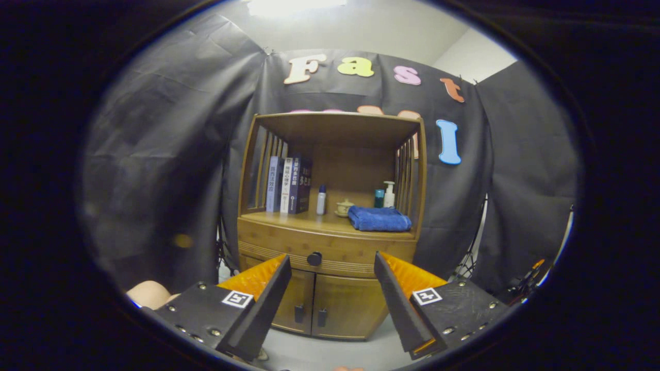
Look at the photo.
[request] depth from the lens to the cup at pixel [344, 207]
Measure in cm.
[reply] 67.8 cm.
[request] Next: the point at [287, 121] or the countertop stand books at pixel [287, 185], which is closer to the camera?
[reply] The point at [287, 121].
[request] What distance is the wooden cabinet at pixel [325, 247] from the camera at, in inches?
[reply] 17.3 in.
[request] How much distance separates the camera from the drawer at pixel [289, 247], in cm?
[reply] 45.0 cm.
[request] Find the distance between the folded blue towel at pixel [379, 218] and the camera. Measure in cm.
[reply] 46.6 cm.
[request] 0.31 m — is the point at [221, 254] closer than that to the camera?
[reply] No.
